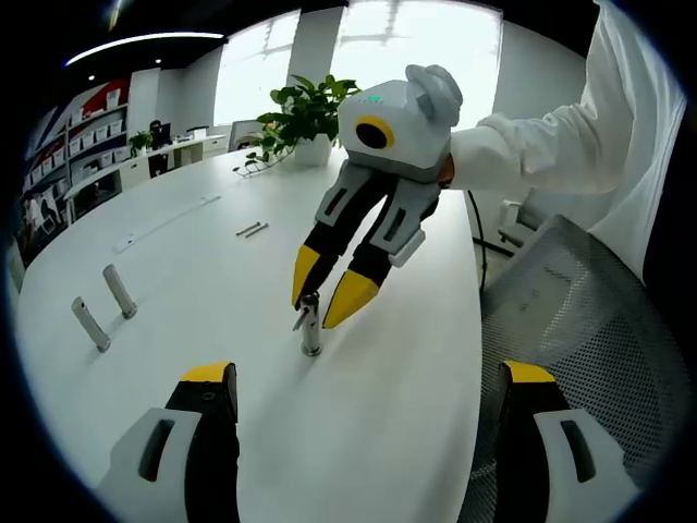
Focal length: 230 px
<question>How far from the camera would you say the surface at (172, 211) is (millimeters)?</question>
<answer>376 millimeters.</answer>
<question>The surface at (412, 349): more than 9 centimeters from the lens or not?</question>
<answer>Yes.</answer>
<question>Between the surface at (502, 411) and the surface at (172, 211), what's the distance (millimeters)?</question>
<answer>605 millimeters.</answer>
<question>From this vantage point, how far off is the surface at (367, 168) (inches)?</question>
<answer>6.9 inches.</answer>
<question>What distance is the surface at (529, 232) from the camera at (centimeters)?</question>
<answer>150.2 centimeters.</answer>
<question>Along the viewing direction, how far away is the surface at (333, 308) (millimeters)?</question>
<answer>160 millimeters.</answer>
